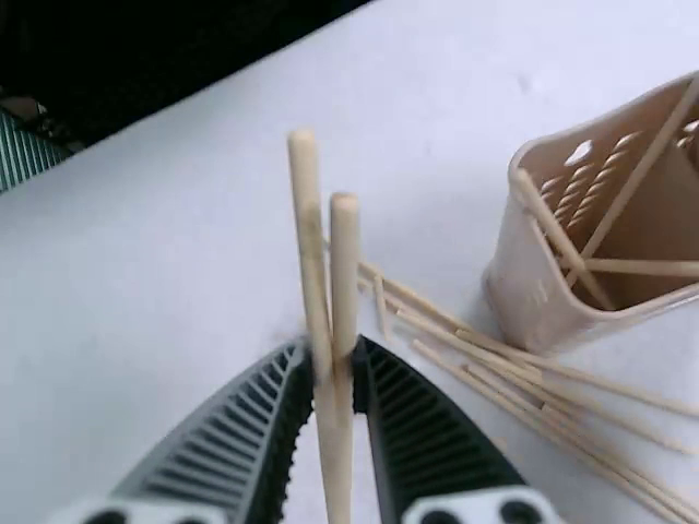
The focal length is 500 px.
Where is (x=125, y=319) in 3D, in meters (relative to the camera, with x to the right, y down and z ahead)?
(-0.151, 0.045, 0.355)

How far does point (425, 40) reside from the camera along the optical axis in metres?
0.355

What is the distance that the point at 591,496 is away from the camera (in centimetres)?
28.9

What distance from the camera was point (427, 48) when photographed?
1.162 feet

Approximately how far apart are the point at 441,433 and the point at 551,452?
24.4 cm

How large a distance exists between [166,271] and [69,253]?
0.264 ft

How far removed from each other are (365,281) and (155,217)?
16.3cm

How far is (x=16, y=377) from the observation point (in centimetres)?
36.1

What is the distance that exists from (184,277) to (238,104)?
135 mm

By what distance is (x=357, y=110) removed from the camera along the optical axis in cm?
35.4

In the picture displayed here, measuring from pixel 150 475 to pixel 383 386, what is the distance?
0.053m

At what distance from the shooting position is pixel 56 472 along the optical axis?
339mm

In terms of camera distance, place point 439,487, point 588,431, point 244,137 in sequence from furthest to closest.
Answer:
point 244,137
point 588,431
point 439,487

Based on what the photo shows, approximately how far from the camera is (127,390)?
344mm

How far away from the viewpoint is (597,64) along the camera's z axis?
33.5cm

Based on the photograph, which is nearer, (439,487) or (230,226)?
(439,487)

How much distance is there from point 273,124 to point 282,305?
5.21 inches

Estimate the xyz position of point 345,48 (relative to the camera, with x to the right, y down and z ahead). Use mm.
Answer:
(6, -151, 364)

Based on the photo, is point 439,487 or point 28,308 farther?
point 28,308

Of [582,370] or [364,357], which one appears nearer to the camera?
[364,357]

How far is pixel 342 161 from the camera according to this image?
13.77 inches

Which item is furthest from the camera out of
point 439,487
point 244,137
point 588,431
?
point 244,137

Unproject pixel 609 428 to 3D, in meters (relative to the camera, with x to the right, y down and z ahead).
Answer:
(0.161, 0.102, 0.295)
